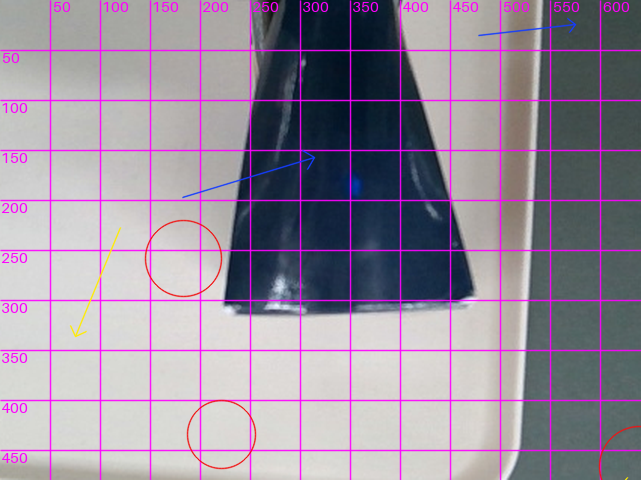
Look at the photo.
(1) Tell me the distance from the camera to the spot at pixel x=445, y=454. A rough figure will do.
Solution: 24 centimeters
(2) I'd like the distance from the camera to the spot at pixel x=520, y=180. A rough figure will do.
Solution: 24 centimeters
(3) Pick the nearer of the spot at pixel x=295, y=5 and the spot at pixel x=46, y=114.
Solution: The spot at pixel x=295, y=5
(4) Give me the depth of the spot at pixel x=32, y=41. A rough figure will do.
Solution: 24 centimeters
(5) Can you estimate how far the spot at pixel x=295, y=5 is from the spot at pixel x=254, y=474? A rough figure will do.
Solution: 20 centimeters
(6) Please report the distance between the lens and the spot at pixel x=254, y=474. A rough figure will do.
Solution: 24 centimeters
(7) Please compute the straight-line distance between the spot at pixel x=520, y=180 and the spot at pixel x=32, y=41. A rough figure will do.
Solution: 21 centimeters
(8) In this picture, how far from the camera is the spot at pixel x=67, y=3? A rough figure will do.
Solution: 24 centimeters
